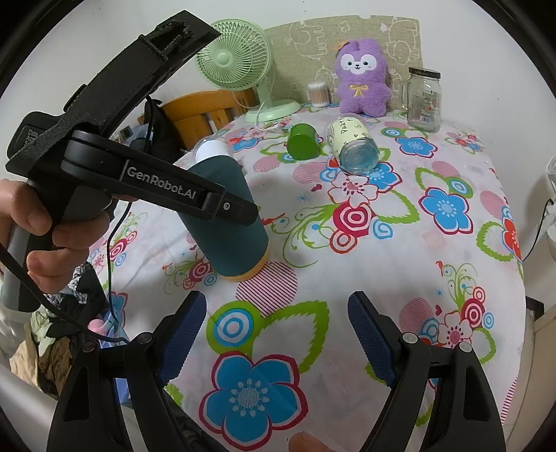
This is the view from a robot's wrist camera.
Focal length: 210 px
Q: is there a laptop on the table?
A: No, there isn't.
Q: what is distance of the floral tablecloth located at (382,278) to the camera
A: 17.2 centimeters
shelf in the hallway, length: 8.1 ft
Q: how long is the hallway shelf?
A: The hallway shelf is 8.1 ft long.
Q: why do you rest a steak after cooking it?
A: Resting lets the juices settle back through the meat so less runs out when you cut it.
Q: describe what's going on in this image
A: A hand-held black gripper is closed around a dark green cylindrical item with a white top, over a table with a colourful flowered cover.
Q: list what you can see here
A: A green fan, a purple plush toy, clear jars, a small green item, a dark green cylinder, a black gripper, a hand, a wooden chair and a flowered table cover.
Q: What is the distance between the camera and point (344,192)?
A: 25.8 centimeters
